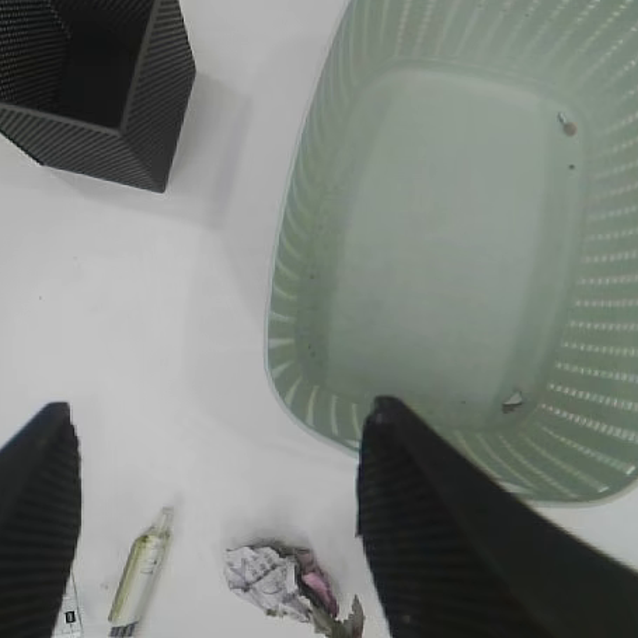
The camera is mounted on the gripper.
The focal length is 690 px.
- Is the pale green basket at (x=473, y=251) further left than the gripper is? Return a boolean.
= false
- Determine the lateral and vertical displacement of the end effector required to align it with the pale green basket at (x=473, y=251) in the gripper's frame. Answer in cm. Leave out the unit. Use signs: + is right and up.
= (13.4, -6.0)
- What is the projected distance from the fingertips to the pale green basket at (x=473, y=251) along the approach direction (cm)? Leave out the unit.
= 21.7
